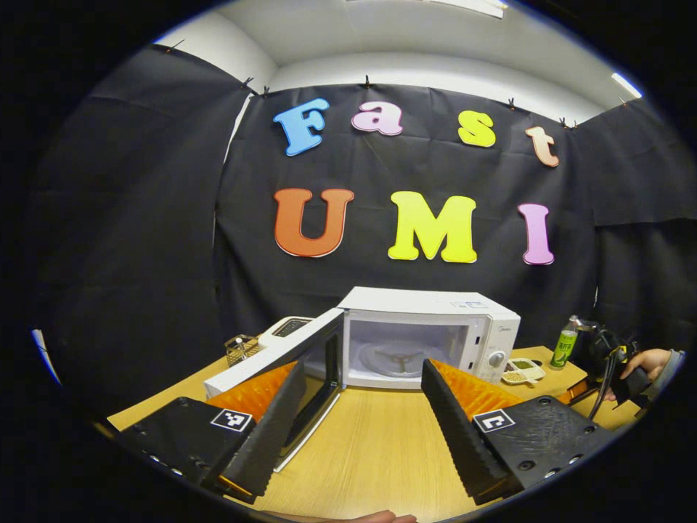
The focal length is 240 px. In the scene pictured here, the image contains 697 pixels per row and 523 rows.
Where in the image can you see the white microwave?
[428,334]

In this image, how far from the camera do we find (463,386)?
9.7 cm

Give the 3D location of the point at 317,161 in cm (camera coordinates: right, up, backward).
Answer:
(-13.2, 45.5, -85.4)

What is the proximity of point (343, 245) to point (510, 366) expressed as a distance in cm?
72.9

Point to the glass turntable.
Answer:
(392,359)

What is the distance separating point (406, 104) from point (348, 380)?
119.5 centimetres

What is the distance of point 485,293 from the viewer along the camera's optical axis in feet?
2.42

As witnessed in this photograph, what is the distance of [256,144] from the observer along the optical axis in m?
0.86

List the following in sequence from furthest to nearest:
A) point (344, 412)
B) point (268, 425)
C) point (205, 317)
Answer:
point (205, 317), point (344, 412), point (268, 425)

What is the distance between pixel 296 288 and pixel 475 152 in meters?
0.95

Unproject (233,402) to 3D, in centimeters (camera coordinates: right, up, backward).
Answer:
(-5.9, -7.7, -8.3)

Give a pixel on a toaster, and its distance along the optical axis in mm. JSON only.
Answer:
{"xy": [283, 329], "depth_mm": 509}

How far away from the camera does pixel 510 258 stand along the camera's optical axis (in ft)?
2.37

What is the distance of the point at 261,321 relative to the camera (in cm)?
86.2

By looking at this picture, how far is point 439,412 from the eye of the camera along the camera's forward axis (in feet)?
0.30

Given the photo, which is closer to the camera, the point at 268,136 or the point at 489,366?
the point at 489,366

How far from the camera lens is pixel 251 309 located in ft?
2.82

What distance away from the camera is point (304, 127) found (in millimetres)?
856

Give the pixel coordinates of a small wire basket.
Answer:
(239, 349)

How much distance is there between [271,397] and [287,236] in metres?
0.80
